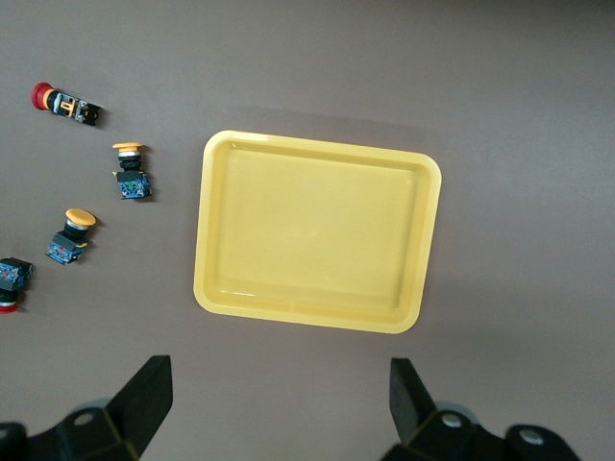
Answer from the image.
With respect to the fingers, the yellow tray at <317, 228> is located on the right.
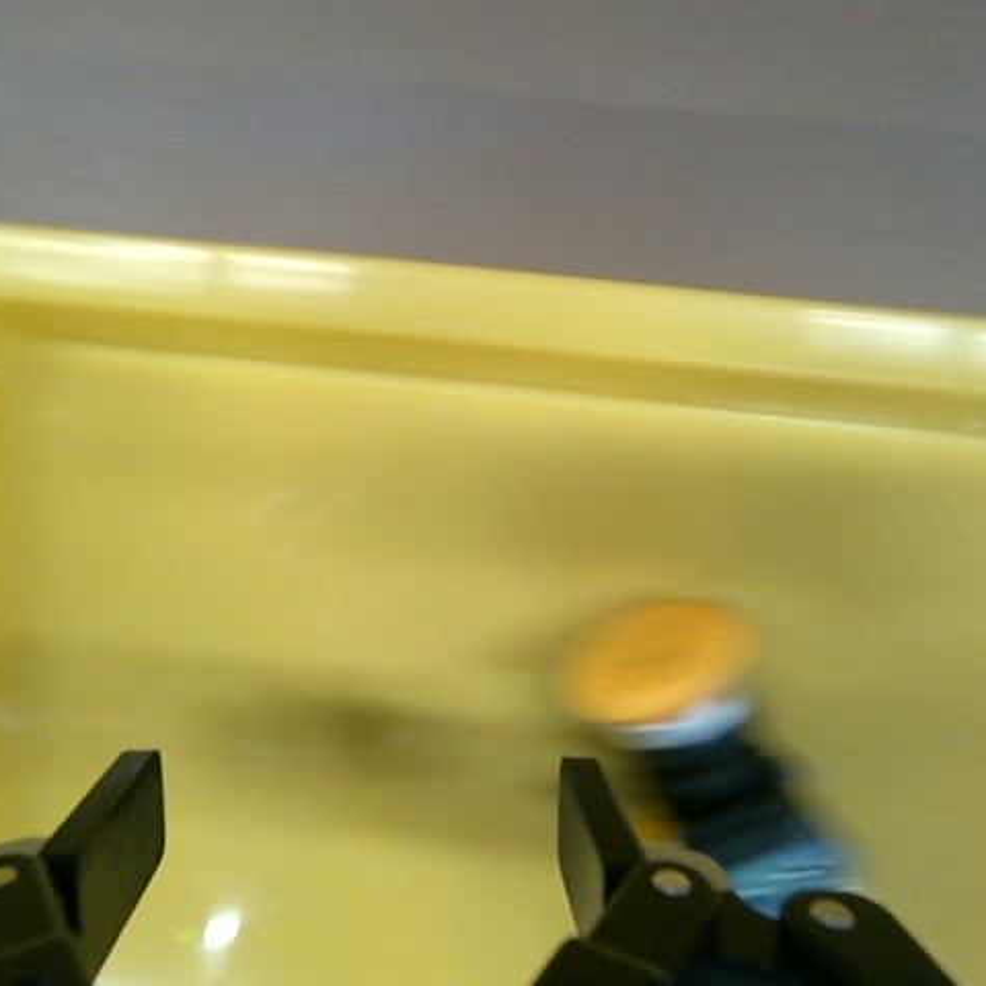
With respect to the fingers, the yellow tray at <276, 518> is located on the left.
